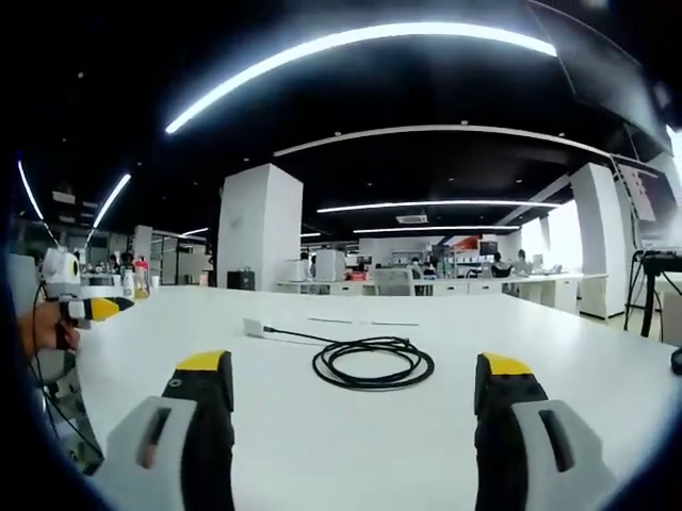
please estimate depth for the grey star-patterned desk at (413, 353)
This photo doesn't show any grey star-patterned desk.

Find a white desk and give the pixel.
(448, 427)

